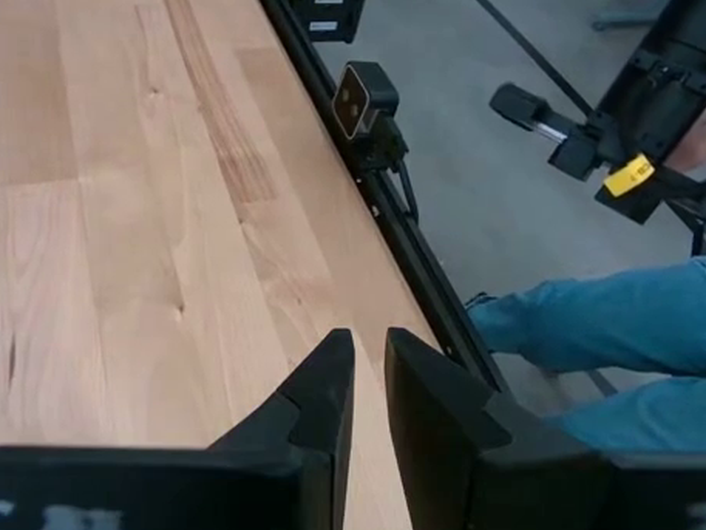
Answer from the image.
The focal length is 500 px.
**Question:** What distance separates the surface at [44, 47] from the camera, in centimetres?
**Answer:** 39.4 cm

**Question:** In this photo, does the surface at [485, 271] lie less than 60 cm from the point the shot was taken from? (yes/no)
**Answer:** no

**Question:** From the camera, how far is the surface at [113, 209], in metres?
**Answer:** 0.318 m

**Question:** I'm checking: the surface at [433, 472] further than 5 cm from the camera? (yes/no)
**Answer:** yes

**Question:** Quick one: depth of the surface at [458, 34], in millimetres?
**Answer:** 2237 mm

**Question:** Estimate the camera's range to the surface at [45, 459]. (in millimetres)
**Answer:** 34 mm

